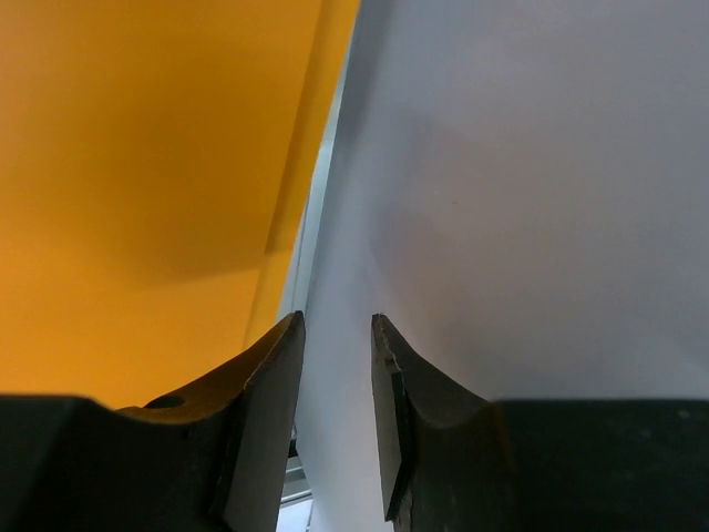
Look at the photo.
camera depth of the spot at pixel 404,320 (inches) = 6.6
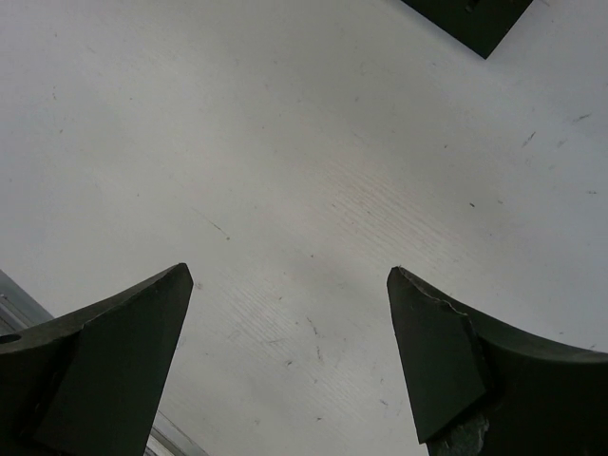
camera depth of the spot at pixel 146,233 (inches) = 12.7
